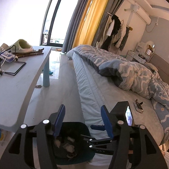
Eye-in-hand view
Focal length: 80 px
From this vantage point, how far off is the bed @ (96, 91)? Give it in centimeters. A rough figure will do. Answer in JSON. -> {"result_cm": 45}
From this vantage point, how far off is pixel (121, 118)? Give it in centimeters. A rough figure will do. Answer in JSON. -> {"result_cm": 12}
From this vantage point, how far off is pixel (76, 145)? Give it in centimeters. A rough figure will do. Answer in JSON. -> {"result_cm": 47}
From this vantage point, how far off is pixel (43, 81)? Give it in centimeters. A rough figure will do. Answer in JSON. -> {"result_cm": 83}
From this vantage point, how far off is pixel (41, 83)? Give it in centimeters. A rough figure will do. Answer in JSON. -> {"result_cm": 88}
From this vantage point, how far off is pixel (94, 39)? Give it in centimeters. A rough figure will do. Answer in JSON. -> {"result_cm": 173}
